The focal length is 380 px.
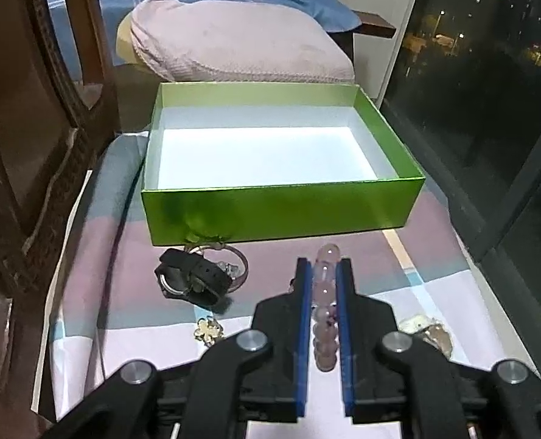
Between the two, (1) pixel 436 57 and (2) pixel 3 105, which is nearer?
(2) pixel 3 105

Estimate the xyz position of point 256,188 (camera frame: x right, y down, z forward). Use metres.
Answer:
(-0.012, -0.027, 0.325)

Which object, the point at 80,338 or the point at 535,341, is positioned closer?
the point at 80,338

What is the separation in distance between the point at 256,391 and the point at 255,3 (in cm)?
83.5

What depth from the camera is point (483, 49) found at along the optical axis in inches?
34.52

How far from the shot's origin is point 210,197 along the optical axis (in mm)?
323

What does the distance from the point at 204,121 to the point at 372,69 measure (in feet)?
3.430

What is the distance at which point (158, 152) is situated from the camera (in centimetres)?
43.6

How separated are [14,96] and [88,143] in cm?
12.6

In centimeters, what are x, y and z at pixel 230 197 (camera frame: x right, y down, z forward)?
(-3.5, -1.9, 32.6)

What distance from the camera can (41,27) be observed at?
0.746ft

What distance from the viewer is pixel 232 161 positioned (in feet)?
1.502

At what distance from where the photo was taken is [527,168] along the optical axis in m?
0.742

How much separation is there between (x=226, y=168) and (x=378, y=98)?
116.3 centimetres

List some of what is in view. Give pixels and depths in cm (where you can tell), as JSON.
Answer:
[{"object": "pale bracelet", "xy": [427, 328]}, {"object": "black watch", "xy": [193, 281], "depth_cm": 29.5}, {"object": "table", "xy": [137, 292], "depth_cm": 31.7}, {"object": "pink pillow", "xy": [230, 44], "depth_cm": 53.7}, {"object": "green box", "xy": [277, 207], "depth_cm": 34.6}]

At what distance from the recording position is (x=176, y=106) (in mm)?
466

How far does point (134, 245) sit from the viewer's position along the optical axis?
351 millimetres

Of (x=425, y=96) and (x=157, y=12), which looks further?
(x=425, y=96)
